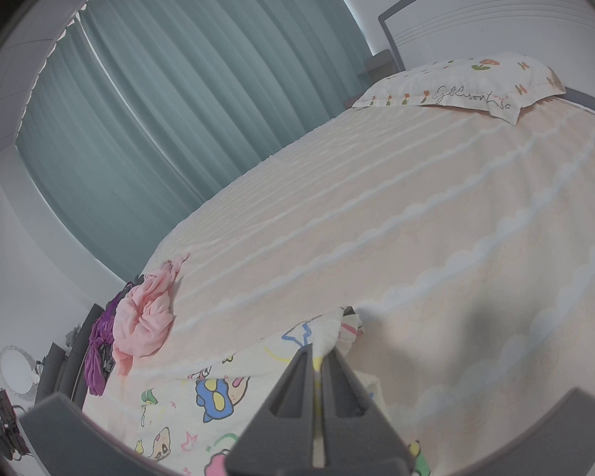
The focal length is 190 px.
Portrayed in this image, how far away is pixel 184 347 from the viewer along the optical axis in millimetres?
221

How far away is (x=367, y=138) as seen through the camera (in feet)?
1.32

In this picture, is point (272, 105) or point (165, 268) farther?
point (272, 105)

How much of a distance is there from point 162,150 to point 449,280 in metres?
1.70

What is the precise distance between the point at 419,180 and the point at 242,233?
1.065ft

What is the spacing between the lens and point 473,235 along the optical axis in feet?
0.38

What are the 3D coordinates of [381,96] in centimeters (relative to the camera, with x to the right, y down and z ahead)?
(31.0, -54.8, 57.0)

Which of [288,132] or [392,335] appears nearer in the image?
[392,335]

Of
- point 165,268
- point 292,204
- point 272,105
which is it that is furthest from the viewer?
point 272,105

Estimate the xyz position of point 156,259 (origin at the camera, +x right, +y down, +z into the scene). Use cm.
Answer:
(-76.1, 10.4, 86.7)

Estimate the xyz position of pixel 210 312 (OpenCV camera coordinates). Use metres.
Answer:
(-0.128, 0.106, 0.246)

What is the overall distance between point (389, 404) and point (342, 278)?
4.26 inches

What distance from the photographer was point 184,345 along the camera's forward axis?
0.736ft

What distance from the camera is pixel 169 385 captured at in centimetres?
15.9

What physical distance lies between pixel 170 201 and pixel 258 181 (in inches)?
45.79

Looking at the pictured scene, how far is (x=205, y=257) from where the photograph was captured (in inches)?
16.39

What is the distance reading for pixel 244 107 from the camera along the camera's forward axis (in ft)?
3.63

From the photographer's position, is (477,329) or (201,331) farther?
(201,331)

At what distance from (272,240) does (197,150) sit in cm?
132.9

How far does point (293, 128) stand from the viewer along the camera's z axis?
1.22 m

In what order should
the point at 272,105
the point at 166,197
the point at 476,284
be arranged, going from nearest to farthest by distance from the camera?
the point at 476,284 < the point at 272,105 < the point at 166,197

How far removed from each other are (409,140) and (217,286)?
425mm

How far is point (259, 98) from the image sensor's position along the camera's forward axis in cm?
108.8
